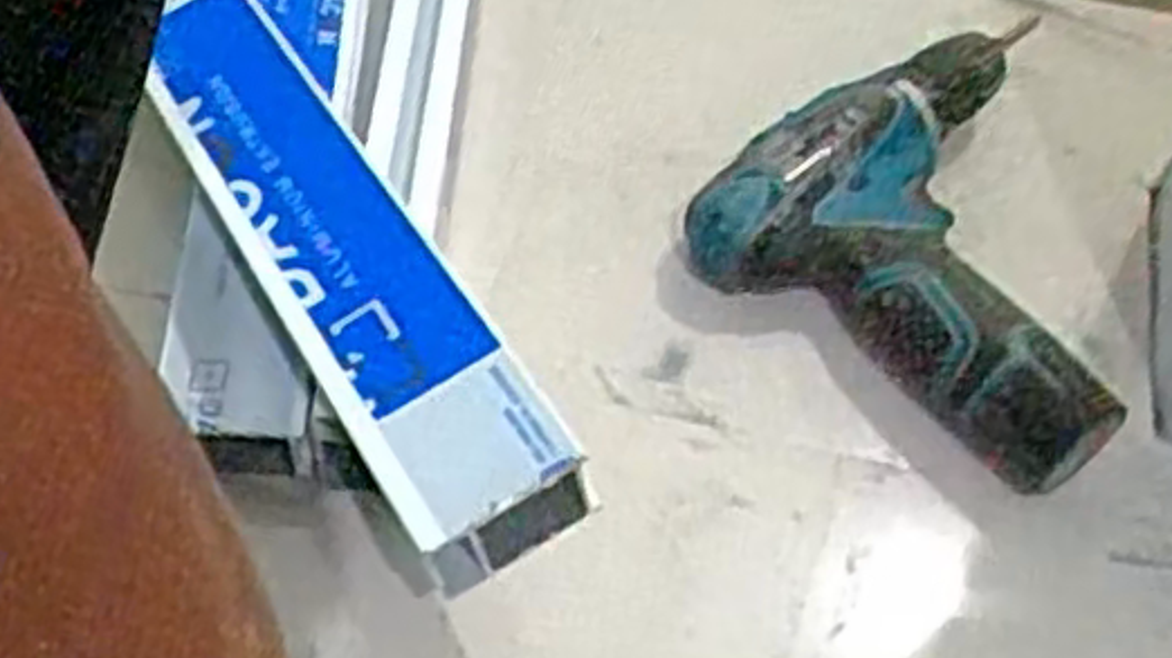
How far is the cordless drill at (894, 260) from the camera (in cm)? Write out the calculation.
Opposite edges: (939, 39), (1040, 493)
Actual span ≈ 19.9 cm
Span in pixels = √((1040 - 939)² + (493 - 39)²) = 465 px
Focal length ≈ 1480 px
Depth = focal length × actual span / span in pixels = 1480 × 19.9 / 465 = 63.3 cm
